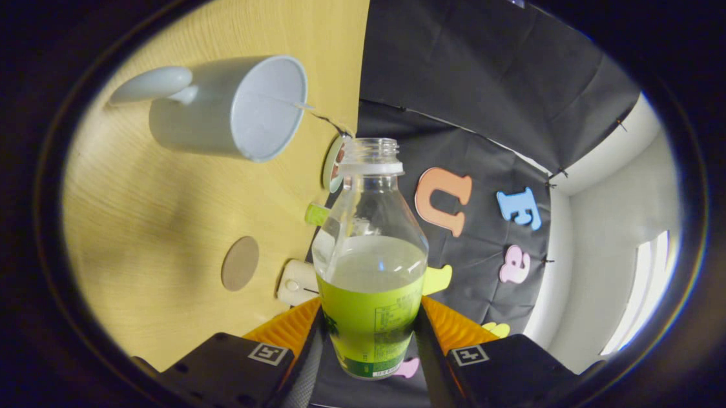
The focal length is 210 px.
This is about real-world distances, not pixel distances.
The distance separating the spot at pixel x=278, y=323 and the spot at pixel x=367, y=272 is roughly 6.4 cm.
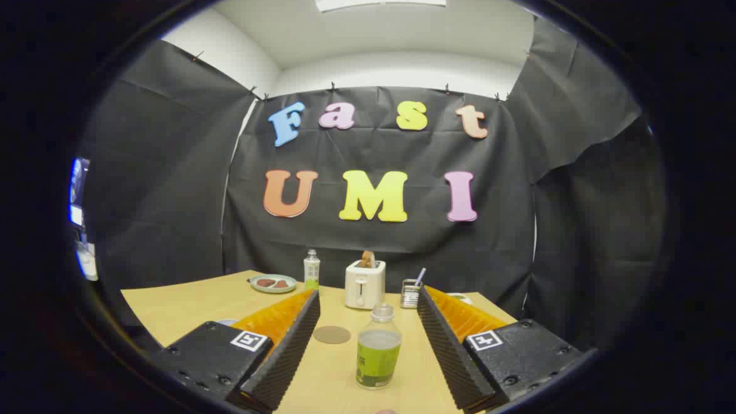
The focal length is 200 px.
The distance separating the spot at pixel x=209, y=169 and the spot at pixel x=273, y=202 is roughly 51.1 cm.
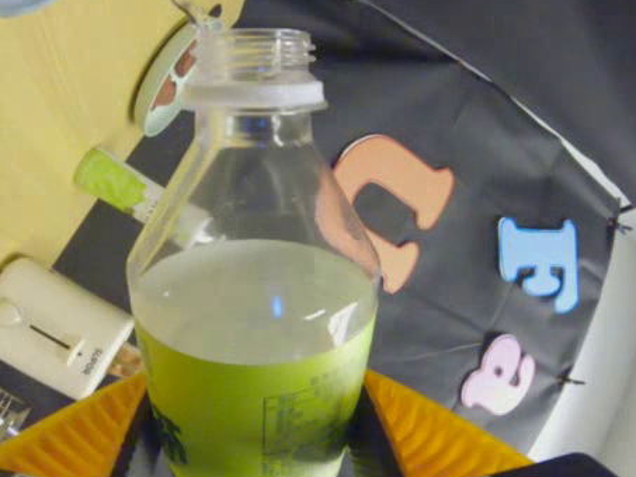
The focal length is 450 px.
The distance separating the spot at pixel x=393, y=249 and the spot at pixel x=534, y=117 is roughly 64.1 cm.
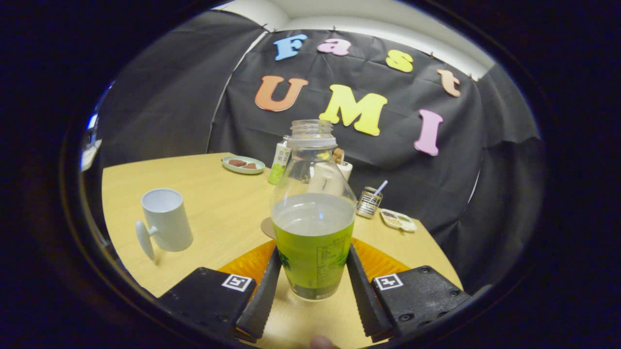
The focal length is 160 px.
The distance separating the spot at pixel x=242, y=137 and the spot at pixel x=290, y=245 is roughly 88.9 cm.
